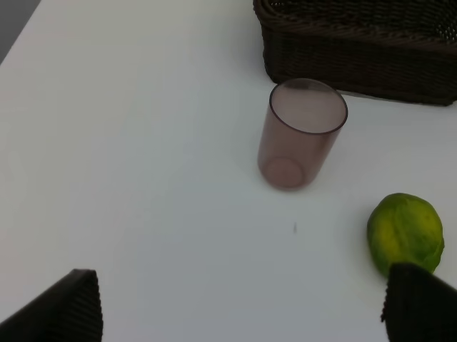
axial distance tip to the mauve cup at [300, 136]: 24 cm
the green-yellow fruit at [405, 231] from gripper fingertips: 27 cm
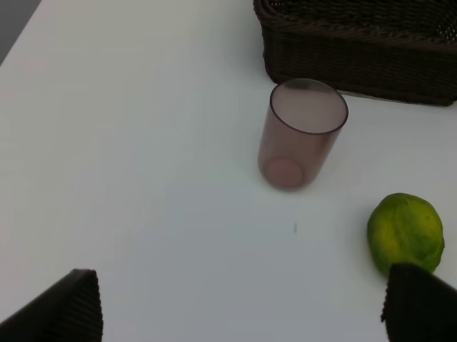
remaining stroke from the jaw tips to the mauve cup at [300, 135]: 24 cm
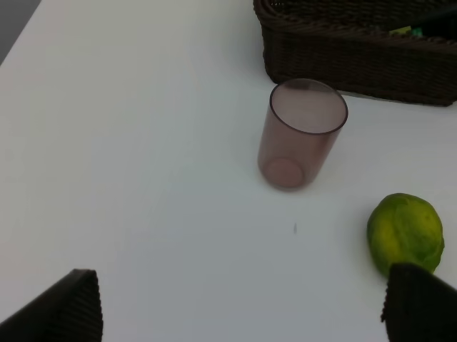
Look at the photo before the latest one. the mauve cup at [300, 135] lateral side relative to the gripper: right
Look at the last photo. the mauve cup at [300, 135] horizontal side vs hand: right
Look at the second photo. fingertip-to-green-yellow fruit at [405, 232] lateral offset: right by 14 cm
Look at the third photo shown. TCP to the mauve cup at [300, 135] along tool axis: 24 cm
